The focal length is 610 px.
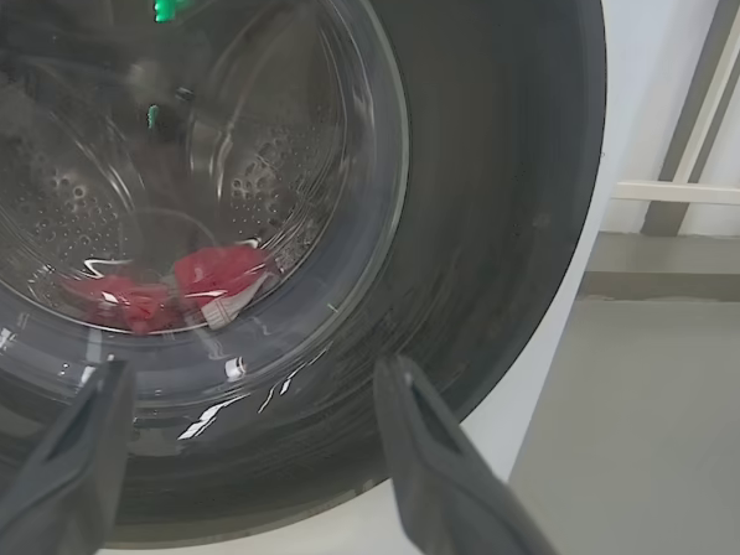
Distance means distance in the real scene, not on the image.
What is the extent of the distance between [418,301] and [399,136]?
3.86 inches

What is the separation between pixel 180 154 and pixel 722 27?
1596 millimetres

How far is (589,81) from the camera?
12.99 inches

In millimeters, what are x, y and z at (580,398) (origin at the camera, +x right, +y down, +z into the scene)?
(364, 216, 1125)

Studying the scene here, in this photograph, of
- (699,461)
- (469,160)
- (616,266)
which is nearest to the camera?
(469,160)

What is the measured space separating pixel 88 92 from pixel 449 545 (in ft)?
1.207

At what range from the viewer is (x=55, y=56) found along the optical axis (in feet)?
1.088

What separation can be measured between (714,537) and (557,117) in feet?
2.488

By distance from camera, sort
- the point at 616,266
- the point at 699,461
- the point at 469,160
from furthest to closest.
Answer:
the point at 616,266 > the point at 699,461 > the point at 469,160

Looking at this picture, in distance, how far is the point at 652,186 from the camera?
160.3 centimetres

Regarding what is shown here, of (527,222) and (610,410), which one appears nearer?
(527,222)

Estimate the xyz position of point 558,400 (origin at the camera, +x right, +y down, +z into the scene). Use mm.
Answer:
(318, 216, 1096)

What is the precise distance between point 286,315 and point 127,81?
18.8 centimetres

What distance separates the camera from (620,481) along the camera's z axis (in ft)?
3.042

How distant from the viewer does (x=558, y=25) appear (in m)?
0.314

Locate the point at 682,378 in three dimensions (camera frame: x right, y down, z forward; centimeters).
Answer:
(58.4, 19.6, 124.6)

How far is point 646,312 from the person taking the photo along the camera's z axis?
151.6cm

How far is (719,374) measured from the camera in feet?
4.224

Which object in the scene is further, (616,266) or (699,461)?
(616,266)

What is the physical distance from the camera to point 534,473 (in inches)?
35.44

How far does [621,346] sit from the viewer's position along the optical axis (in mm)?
1338

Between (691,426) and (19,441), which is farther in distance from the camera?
(691,426)

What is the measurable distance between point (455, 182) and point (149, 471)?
0.269 m
